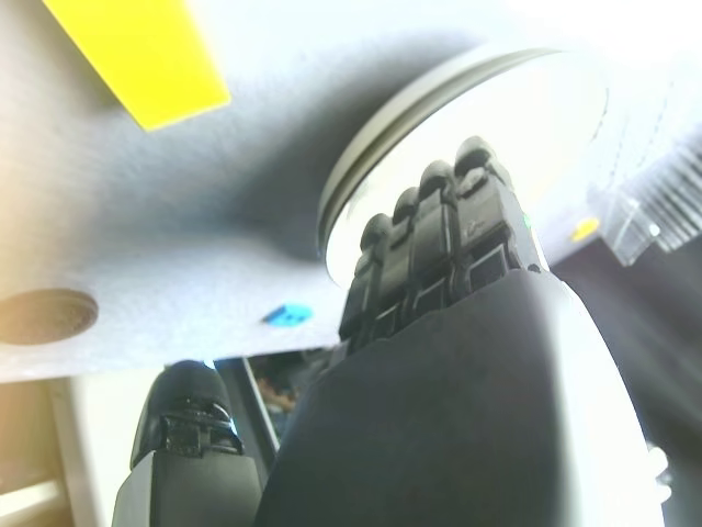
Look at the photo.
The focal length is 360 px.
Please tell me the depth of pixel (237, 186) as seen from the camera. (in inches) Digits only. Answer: 6.8
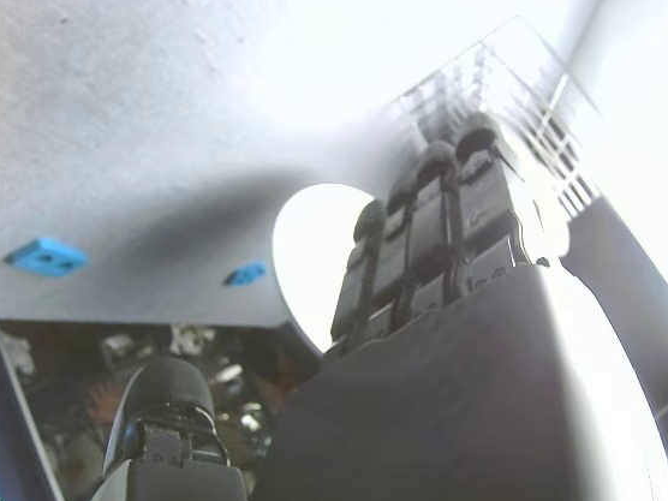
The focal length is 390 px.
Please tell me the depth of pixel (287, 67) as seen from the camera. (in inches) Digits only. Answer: 10.3
